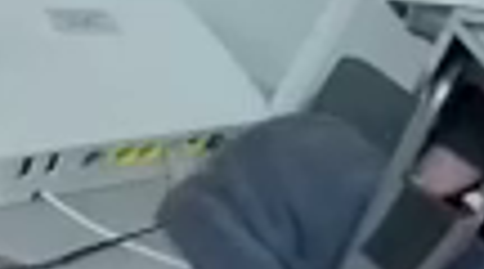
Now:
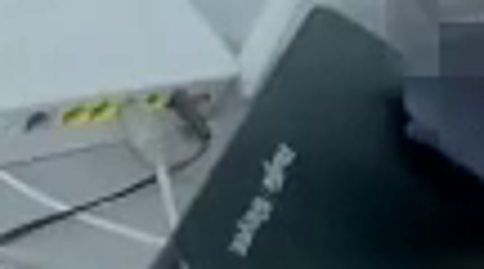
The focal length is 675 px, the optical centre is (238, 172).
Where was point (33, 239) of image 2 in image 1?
[85, 263]
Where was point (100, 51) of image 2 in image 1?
[149, 97]
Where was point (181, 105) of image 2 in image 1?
[219, 147]
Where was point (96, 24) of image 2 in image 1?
[145, 72]
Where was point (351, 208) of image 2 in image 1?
hidden
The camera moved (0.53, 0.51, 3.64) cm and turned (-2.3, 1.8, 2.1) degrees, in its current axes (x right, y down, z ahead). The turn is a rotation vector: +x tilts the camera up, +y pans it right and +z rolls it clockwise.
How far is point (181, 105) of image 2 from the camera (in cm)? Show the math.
Same point in image 1: (219, 147)
Lens distortion: small
With the camera's turn undone = (219, 147) rotated by (2.3, -1.8, -2.1) degrees = (196, 121)
Shift in y = 121 - 105 = 16 px
Pixels from centre = 121 - 172 = -51 px
Depth = (focal length * move down - pixels from centre * move ahead) / shift = (675 * 0.51 - (-51) * 3.64) / 16 = (344.25 - (-185.64)) / 16 = 529.89 / 16 = 33.1 cm
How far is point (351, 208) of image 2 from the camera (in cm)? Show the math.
Same point in image 1: hidden, so can't triangulate
Estimated depth: about 28.7 cm
